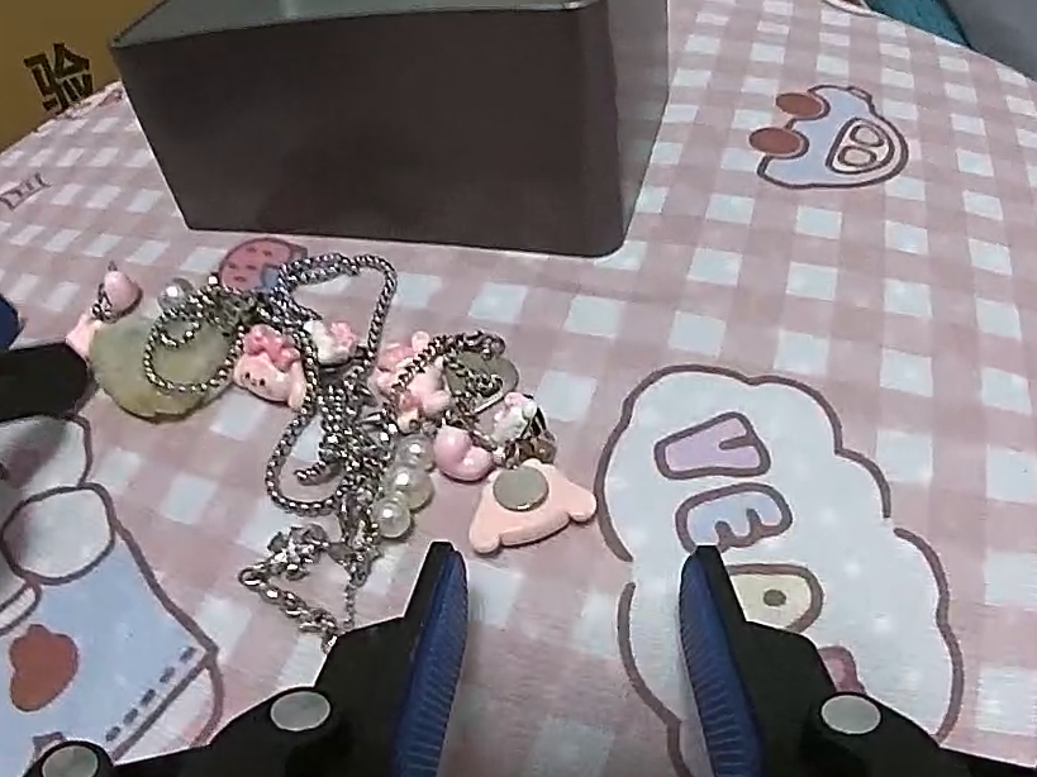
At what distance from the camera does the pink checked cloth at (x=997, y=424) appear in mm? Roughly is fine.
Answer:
151 mm.
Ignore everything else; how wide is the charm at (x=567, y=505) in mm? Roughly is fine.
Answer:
22 mm.
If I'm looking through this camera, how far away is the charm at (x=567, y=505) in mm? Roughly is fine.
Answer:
148 mm.
